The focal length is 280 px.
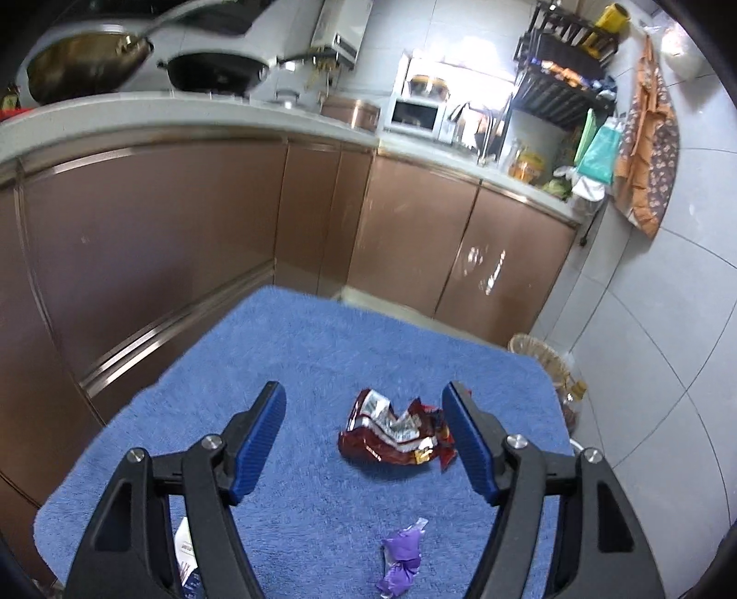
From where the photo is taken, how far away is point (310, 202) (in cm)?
76.0

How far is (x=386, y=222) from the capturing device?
1158 mm

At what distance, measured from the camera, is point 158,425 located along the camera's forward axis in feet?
0.763

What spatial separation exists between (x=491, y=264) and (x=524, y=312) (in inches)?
10.77

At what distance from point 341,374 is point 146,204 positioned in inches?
14.96

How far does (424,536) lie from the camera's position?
0.203m

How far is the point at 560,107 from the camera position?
2.674 feet

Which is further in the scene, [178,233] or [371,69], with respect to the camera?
[371,69]

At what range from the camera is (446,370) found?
0.424 m

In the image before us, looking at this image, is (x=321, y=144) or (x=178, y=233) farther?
(x=321, y=144)

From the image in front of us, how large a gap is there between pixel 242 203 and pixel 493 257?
37.54 inches

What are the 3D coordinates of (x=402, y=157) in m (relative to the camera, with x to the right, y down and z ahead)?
(0.150, -0.610, 1.011)

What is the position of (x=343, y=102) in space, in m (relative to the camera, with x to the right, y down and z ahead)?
(-0.113, -1.071, 1.167)

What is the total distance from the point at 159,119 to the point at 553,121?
67.62 inches

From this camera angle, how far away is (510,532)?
4.1 centimetres

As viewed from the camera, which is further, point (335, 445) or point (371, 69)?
point (371, 69)

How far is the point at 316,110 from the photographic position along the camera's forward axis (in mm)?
1318

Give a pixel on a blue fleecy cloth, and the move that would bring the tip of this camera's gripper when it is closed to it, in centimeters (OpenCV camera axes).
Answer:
[299,350], offset (-9.4, 2.3, 26.6)

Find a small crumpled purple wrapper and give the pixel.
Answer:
[401,560]

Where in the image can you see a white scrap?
[184, 546]
